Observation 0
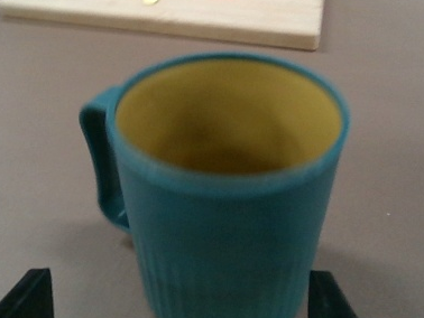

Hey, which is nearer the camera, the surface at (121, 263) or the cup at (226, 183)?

cup at (226, 183)

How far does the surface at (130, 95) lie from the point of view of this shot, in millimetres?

156

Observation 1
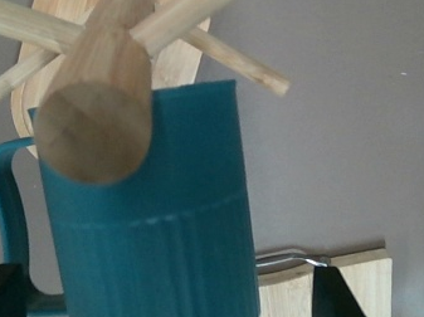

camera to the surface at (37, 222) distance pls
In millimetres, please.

450

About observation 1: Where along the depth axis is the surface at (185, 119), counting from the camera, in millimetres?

119

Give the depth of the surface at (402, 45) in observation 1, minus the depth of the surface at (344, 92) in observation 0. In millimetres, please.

78

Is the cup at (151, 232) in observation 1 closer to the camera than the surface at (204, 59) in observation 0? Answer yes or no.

yes

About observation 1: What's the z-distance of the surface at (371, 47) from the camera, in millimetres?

407

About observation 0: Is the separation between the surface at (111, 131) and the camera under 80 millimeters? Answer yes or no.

no

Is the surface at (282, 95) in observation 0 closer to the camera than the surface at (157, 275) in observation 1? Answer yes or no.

no

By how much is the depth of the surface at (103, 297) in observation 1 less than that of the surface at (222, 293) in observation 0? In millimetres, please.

22

